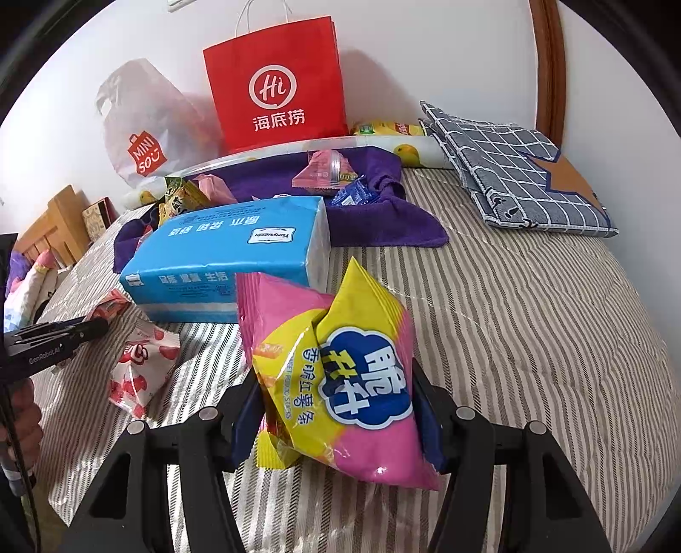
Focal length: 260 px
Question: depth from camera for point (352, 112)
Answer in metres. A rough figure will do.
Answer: Looks like 0.45 m.

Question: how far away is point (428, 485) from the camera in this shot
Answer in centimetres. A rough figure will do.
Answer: Maybe 8 cm.

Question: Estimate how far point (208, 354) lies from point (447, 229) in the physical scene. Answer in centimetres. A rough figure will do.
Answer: It's about 24 cm.

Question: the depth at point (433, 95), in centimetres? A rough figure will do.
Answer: 40 cm.

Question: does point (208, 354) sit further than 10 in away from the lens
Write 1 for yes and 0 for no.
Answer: 0

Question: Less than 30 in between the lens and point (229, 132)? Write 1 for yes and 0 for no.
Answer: 1

